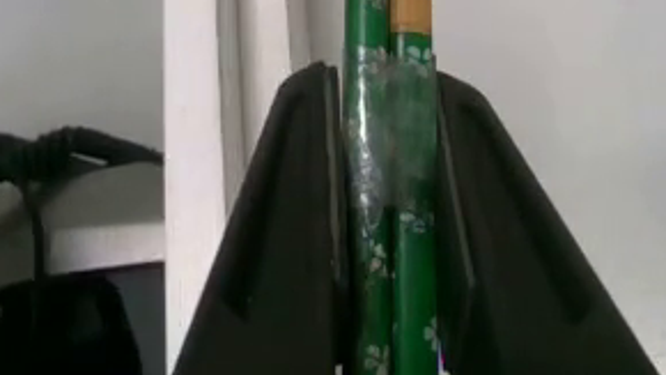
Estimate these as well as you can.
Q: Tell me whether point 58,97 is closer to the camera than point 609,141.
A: No
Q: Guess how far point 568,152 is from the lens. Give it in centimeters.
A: 38.8 cm
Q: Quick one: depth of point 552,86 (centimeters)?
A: 40.0 cm
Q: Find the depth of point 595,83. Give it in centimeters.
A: 39.9 cm
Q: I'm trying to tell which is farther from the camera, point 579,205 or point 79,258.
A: Point 79,258
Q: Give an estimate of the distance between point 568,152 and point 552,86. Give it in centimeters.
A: 3.8 cm
